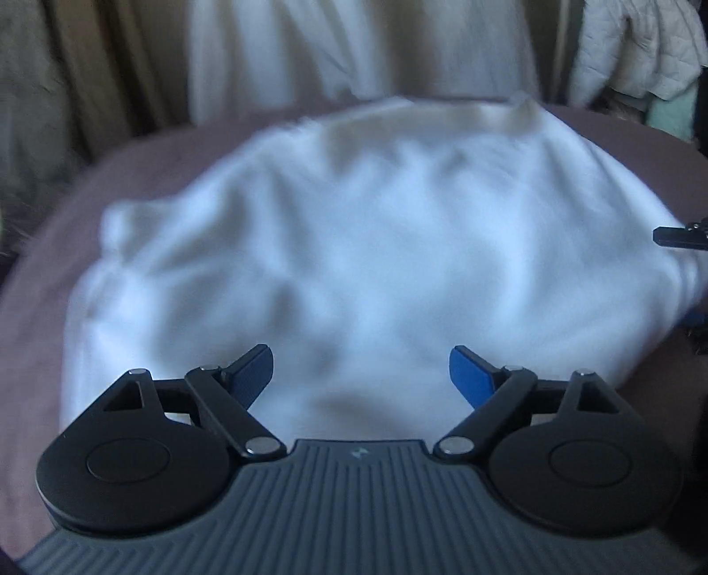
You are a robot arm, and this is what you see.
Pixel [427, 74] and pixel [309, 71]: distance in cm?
approx. 23.4 cm
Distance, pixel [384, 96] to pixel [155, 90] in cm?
approx. 70.1 cm
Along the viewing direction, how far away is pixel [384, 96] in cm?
approx. 54.9 cm
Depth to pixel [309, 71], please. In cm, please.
approx. 55.8 cm
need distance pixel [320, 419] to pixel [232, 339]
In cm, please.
approx. 7.4 cm
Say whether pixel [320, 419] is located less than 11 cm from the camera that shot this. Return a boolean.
false
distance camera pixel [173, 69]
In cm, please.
approx. 67.0 cm
